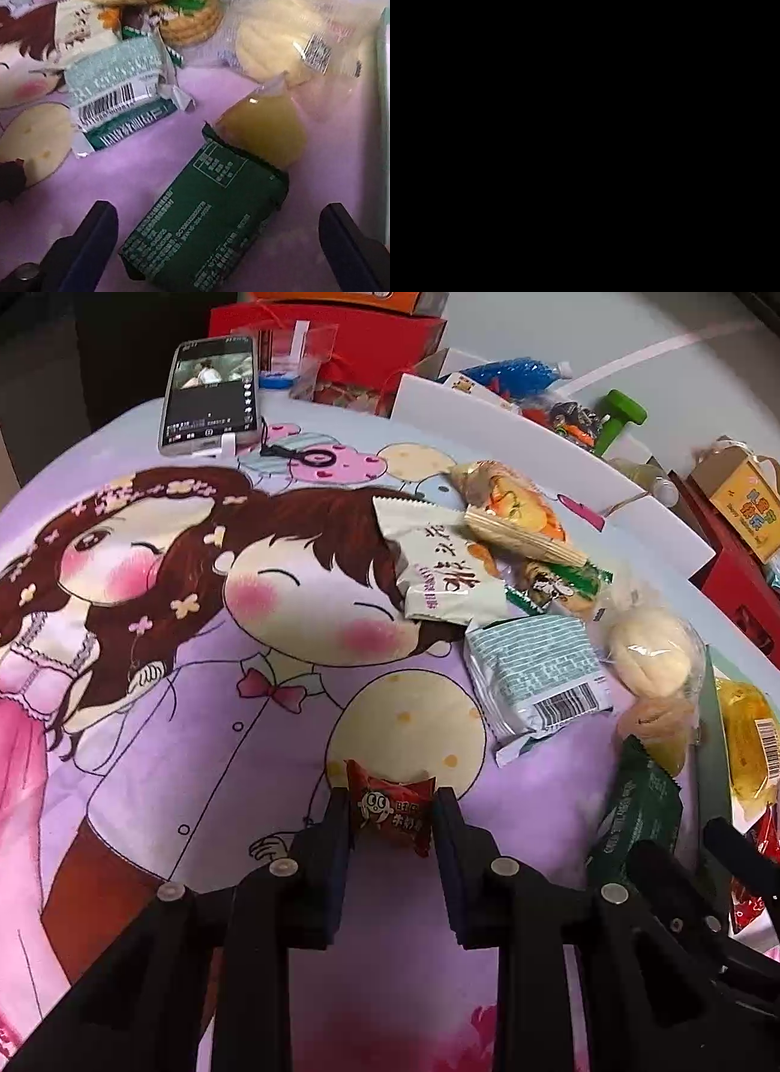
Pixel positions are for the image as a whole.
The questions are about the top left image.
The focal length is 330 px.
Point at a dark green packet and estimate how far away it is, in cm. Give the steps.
Position in the image: (204, 227)
Edges: (162, 193), (246, 251)
Size in pixels = √((246 - 162)² + (251 - 193)²) = 102 px
Physical size ≈ 4.3 cm
Depth = focal length · physical size / size in pixels = 330 · 4.3 / 102 = 13.9 cm
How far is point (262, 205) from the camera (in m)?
0.135
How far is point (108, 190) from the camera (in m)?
0.166
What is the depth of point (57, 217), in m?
0.160
